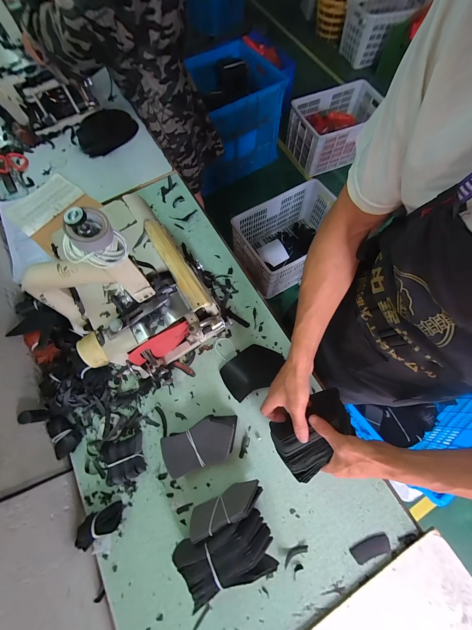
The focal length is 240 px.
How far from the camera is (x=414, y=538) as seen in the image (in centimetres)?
41.1

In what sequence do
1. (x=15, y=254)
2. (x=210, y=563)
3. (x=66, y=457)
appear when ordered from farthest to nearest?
(x=15, y=254) → (x=66, y=457) → (x=210, y=563)

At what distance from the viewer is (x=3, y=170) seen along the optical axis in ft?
2.408

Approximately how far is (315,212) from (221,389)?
4.270 feet

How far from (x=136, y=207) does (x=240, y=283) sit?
11.51 inches

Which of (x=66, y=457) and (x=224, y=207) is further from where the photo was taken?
(x=224, y=207)

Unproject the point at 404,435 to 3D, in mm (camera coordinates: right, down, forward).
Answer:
(744, 532, 1043)

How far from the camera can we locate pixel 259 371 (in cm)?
52.5

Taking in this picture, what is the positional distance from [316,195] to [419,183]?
1309 mm

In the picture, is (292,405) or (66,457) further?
(66,457)

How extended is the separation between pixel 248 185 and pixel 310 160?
0.428 m

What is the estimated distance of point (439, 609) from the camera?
37.8 cm

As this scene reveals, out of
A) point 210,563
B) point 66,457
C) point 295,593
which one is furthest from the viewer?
point 66,457

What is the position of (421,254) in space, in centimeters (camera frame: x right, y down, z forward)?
(17.8, -5.8, 22.6)

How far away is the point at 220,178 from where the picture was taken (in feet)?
4.941

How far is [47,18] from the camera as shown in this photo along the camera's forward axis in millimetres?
564

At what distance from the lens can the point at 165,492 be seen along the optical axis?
46.3 cm

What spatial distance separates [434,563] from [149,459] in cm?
53.5

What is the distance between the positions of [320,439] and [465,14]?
18.22 inches

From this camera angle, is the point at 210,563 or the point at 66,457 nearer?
the point at 210,563

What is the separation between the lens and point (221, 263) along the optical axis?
634 mm

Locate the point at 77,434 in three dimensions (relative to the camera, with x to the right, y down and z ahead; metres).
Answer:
(-0.336, 0.252, 0.499)

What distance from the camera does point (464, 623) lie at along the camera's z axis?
1.206ft
